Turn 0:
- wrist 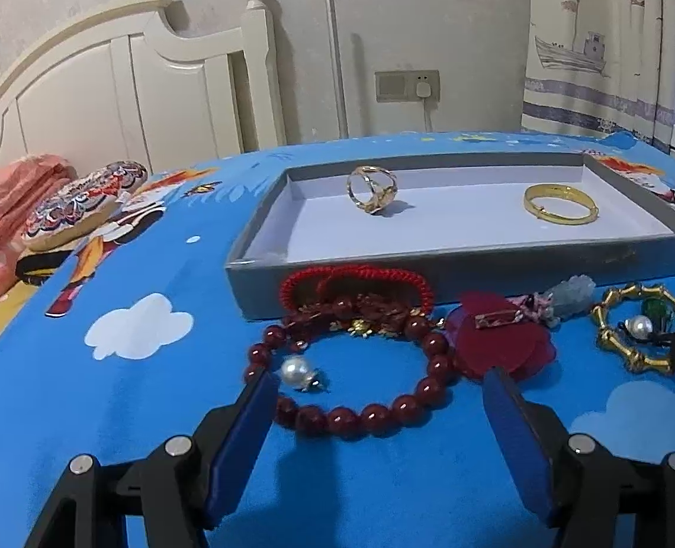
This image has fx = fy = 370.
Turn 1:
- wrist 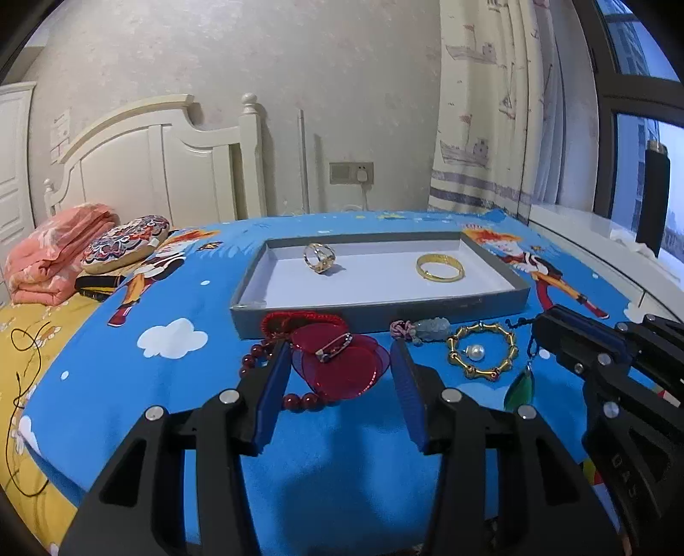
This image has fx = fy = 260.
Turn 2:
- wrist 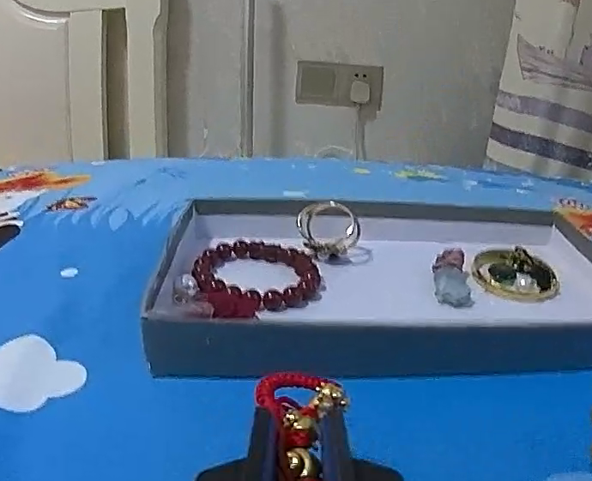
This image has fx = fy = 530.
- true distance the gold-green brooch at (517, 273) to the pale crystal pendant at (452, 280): 2 inches
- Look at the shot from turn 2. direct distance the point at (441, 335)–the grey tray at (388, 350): 1 inch
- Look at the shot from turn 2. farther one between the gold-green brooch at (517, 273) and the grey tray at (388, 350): the gold-green brooch
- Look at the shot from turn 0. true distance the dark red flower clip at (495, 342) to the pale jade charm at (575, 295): 2 inches
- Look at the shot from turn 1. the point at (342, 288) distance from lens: 12 inches
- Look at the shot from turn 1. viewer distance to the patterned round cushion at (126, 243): 24 inches
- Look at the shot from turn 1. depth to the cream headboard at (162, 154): 33 inches
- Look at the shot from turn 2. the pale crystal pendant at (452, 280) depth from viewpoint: 12 inches
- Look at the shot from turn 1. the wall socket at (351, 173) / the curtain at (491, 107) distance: 24 inches
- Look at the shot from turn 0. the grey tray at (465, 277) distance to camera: 7 inches
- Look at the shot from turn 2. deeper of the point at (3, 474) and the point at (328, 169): the point at (328, 169)
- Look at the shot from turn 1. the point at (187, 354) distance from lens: 8 inches
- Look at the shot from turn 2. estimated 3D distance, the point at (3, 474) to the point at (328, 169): 19 inches
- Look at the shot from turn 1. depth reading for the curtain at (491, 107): 23 inches
